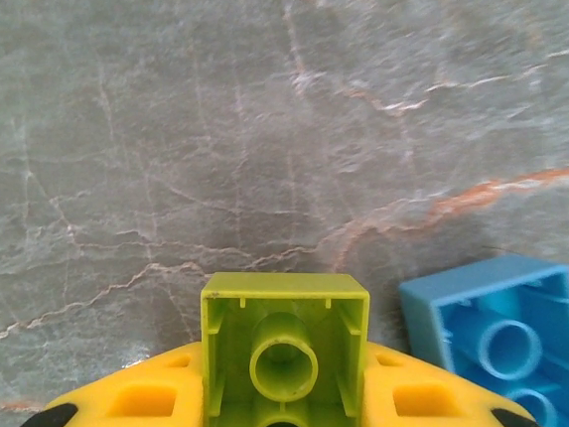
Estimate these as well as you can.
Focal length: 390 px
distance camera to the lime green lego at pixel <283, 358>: 3 in
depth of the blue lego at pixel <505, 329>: 3 in
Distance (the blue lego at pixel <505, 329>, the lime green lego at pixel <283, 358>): 2 in
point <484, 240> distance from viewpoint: 4 in
